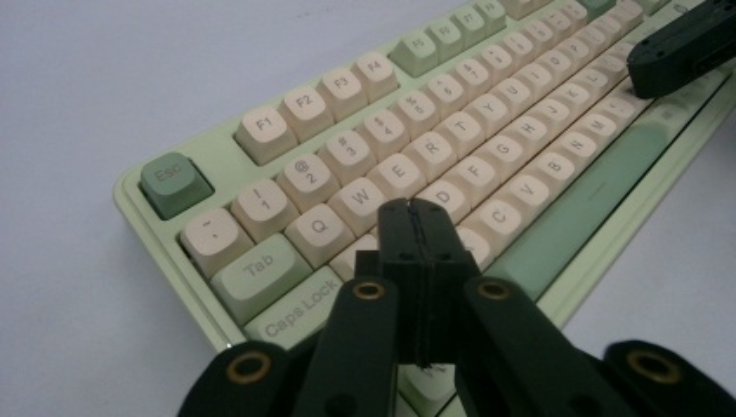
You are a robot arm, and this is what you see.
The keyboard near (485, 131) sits 16.4 centimetres from the camera.
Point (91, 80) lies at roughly 20.5 centimetres from the camera.
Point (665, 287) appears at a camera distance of 15.8 centimetres.
